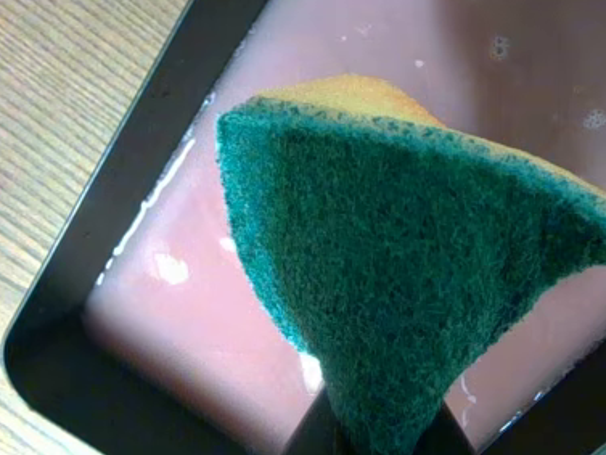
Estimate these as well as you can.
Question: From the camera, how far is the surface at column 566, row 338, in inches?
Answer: 7.6

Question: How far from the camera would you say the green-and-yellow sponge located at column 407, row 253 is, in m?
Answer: 0.069

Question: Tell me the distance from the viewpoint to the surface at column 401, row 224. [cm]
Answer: 6.8

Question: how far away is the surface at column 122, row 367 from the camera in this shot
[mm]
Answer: 247

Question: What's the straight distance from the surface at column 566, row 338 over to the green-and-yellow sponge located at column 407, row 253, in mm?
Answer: 158

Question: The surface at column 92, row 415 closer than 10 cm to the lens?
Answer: No.

